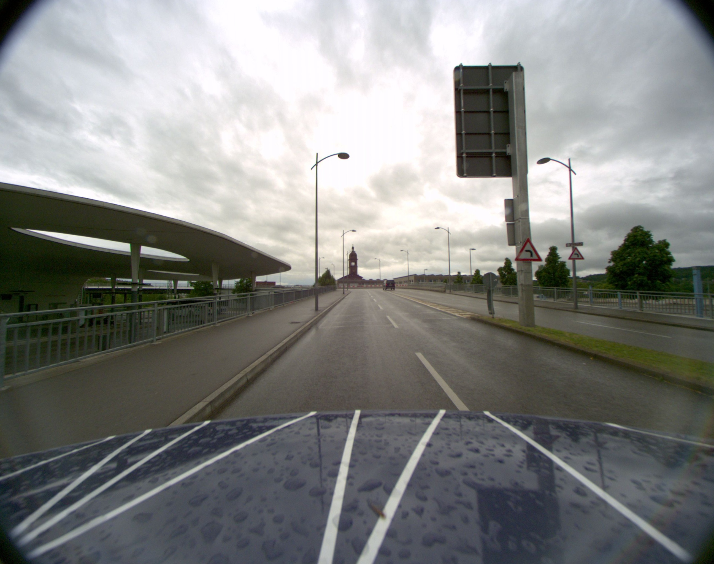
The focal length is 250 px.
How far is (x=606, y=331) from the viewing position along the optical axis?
8791mm

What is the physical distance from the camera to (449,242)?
33.0 meters

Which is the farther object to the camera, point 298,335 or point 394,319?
point 394,319

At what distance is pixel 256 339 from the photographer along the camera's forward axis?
701cm

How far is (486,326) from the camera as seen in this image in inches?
334

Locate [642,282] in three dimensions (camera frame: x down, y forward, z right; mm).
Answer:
(-119, 12615, 14279)

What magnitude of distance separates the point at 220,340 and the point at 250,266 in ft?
80.0

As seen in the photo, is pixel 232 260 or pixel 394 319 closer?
pixel 394 319

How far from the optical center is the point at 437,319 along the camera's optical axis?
34.7 ft

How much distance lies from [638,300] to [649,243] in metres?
3.28

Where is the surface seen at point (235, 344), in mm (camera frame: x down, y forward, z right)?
(1512, 6395, -3147)

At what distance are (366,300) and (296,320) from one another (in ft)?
43.9

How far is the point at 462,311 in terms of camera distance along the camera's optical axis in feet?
46.5

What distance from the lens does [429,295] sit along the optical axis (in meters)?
27.8

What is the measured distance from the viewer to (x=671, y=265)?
12.8m

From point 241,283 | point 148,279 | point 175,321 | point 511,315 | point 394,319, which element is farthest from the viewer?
point 241,283

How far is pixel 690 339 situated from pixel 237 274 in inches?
1739

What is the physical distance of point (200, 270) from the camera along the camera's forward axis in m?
33.2

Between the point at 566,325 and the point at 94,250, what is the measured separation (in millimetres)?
33601

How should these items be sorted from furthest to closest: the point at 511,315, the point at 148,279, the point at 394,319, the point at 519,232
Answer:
the point at 148,279, the point at 511,315, the point at 394,319, the point at 519,232

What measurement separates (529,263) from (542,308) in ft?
34.6

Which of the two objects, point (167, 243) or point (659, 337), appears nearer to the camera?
point (659, 337)

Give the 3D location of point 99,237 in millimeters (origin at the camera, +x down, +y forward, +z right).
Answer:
(-2755, 14622, -15076)
